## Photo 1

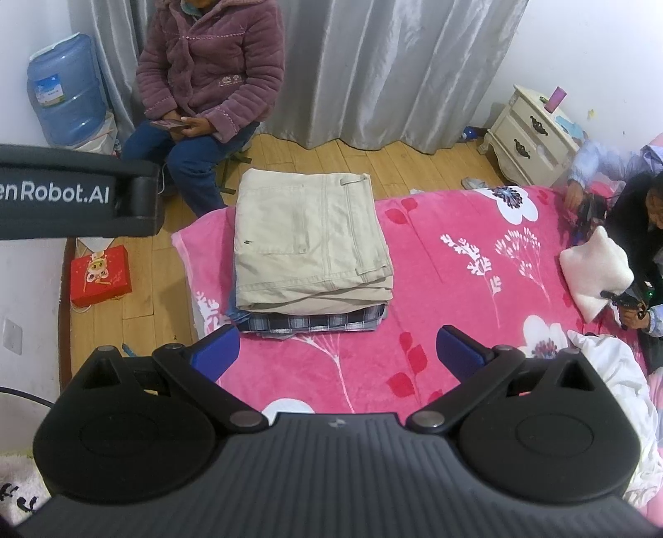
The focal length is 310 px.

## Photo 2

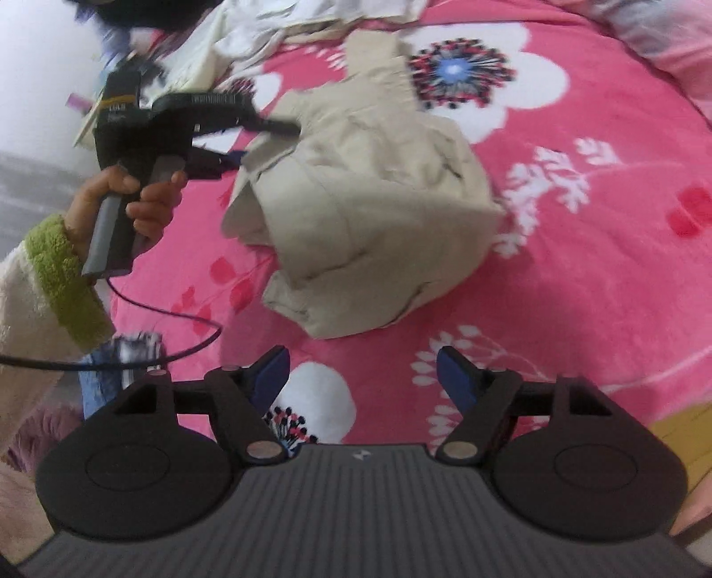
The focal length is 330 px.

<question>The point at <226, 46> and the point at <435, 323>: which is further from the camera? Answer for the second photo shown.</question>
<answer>The point at <226, 46>, by depth.</answer>
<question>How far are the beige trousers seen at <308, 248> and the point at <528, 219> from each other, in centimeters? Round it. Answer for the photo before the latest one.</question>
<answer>Best guess: 69 cm.</answer>
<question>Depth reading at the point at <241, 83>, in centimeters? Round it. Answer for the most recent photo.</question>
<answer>Estimated at 51 cm.</answer>
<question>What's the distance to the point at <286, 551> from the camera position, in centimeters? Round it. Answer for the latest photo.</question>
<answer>About 4 cm from the camera.</answer>
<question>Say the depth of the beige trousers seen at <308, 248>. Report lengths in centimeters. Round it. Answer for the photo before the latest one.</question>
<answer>The camera is 45 cm from the beige trousers seen at <308, 248>.</answer>
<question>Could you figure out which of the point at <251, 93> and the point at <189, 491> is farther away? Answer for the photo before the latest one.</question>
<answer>I'd go with the point at <251, 93>.</answer>
